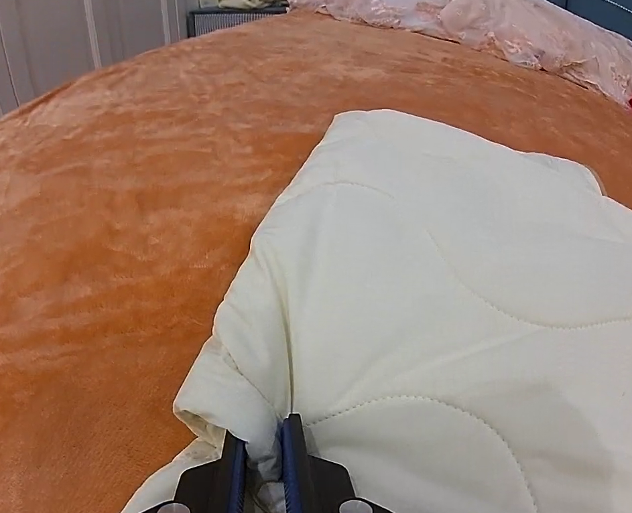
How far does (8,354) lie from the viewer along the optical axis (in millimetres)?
121

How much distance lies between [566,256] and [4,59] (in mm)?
1217

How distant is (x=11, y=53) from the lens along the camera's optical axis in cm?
78.6

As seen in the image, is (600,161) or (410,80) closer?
(600,161)

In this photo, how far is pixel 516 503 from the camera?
87mm

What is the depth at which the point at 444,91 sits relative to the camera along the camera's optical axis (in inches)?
18.10

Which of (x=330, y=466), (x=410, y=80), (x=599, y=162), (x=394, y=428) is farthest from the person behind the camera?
(x=410, y=80)

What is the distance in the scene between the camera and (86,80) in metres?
0.422

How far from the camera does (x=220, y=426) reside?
0.097 meters

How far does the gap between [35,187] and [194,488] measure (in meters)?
0.227

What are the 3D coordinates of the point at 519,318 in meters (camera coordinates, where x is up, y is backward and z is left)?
(-0.017, -0.122, -0.066)

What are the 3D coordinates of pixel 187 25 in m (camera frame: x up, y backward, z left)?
(0.988, -1.482, 0.485)

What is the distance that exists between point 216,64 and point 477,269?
17.47 inches

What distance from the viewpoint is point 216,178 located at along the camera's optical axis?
228 mm

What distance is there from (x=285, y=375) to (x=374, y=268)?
44 mm

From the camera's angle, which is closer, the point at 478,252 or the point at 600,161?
the point at 478,252

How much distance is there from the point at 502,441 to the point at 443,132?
0.157 metres

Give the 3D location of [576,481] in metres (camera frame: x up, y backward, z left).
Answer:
(-0.058, -0.088, -0.077)

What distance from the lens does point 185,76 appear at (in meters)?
0.415

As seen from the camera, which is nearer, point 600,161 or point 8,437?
point 8,437

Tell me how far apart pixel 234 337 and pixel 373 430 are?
0.048m

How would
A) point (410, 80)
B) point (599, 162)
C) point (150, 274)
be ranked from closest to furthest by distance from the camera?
point (150, 274), point (599, 162), point (410, 80)

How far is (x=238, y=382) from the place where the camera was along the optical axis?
0.108 m
